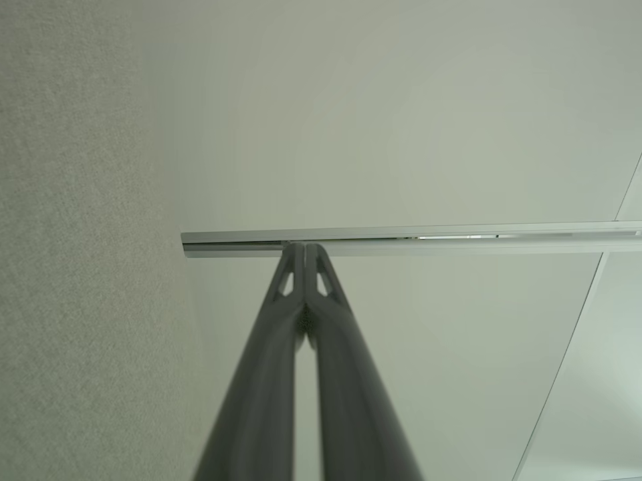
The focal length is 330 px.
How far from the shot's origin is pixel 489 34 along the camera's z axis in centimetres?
58.5

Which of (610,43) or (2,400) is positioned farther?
(610,43)

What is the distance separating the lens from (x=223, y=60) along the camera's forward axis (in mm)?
577

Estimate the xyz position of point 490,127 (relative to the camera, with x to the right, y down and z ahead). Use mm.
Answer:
(340, -228, 656)

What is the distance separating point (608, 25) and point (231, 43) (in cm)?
69.8

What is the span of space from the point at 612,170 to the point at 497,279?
0.34 m

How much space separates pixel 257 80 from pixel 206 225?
0.33m

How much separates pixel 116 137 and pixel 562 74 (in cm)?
76.9

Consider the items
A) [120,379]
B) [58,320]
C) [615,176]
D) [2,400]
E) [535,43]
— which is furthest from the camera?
[615,176]

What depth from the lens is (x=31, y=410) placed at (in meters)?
0.17

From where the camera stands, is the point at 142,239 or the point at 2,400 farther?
the point at 142,239

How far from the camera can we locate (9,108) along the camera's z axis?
164 millimetres

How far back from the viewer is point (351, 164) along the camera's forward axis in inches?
26.56

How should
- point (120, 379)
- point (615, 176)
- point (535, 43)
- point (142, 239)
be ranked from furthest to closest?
point (615, 176)
point (535, 43)
point (142, 239)
point (120, 379)

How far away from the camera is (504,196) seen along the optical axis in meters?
0.73

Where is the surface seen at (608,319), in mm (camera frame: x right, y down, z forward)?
(742, 205, 843)

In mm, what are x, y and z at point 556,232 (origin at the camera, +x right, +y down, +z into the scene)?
(546, -18, 762)

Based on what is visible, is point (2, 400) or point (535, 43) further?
point (535, 43)

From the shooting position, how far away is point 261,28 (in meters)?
0.56

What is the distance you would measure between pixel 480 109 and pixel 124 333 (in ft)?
2.27

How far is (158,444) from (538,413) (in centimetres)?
108.3

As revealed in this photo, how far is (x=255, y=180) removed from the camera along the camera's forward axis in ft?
2.23

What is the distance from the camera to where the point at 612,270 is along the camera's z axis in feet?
2.61
